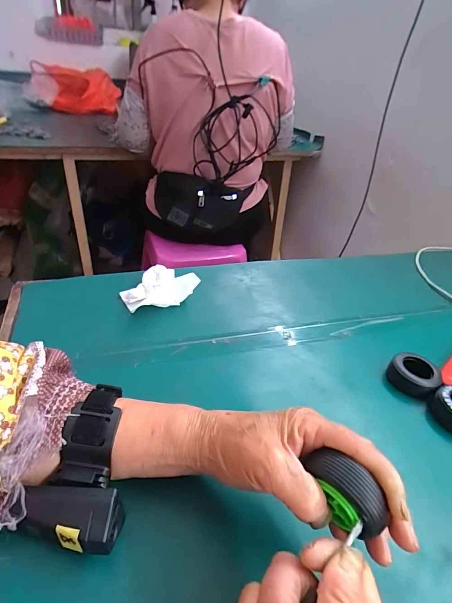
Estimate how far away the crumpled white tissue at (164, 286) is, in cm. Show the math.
Edges: (118, 293), (200, 279)
Real size ≈ 10.9 cm
Apparent size = √((200 - 118)² + (293 - 279)²) = 83 px
Focal length ≈ 340 px
Distance from the camera = focal length × real size / apparent size = 340 × 10.9 / 83 = 44.7 cm
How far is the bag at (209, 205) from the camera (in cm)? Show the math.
Edges: (154, 195), (240, 211)
Real size ≈ 24.9 cm
Apparent size = √((240 - 154)² + (211 - 195)²) = 87 px
Distance from the camera = focal length × real size / apparent size = 340 × 24.9 / 87 = 97.3 cm
